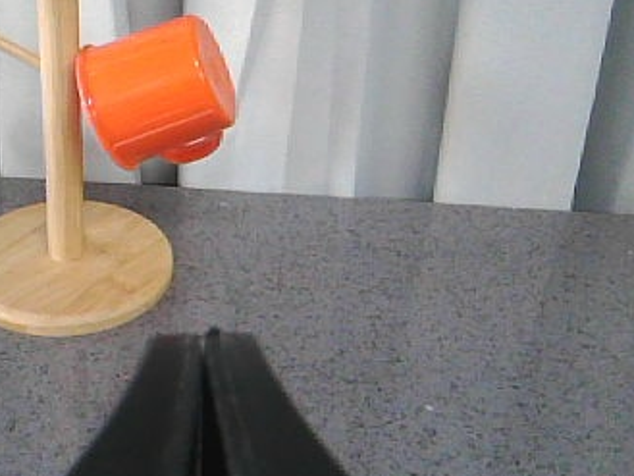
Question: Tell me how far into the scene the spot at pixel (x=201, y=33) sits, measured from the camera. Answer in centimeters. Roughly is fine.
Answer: 50 cm.

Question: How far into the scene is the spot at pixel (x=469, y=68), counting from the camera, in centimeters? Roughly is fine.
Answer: 64 cm.

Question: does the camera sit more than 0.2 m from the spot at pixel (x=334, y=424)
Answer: Yes.

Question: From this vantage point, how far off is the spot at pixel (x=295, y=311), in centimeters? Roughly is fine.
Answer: 57 cm.

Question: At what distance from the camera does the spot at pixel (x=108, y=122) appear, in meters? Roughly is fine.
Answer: 0.49 m.

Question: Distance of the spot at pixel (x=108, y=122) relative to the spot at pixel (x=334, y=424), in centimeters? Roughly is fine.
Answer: 20 cm.

